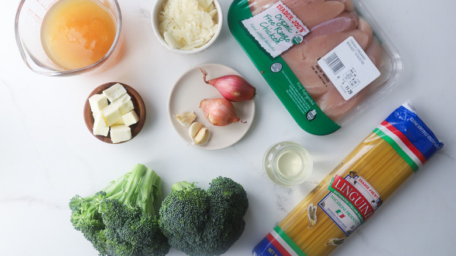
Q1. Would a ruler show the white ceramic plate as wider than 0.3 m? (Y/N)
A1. N

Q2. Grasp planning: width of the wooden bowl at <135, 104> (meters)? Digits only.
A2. 0.079

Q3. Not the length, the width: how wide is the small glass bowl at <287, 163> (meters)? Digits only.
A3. 0.065

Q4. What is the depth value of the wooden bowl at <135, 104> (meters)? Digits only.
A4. 0.555

